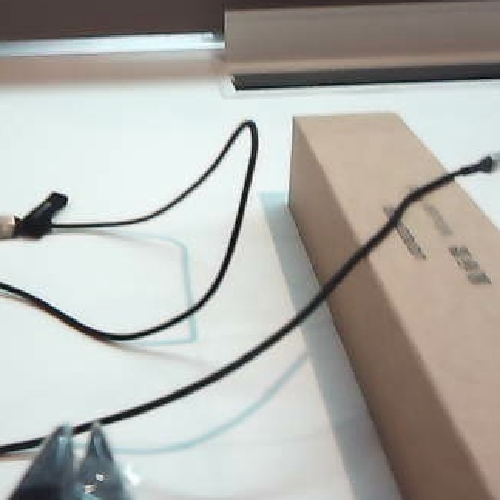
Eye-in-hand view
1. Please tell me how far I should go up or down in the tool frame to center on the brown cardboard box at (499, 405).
10.0cm down
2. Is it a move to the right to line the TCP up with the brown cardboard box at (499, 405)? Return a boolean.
true
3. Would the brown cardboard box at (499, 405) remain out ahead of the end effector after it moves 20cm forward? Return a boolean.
false
